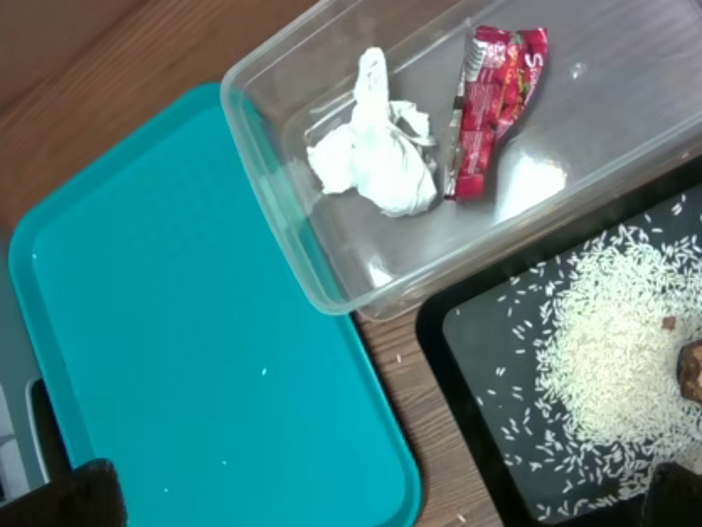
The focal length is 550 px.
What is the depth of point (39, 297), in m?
0.539
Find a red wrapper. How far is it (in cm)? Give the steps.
Position in the image: (507, 54)
Edges: (456, 104), (518, 119)
Span in pixels = √((518 − 456)² + (119 − 104)²) = 64 px
Real span ≈ 4.4 cm
Depth = focal length × real span ÷ span in pixels = 550 × 4.4 ÷ 64 = 37.8 cm
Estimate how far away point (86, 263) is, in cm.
52.4
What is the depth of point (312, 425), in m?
0.436
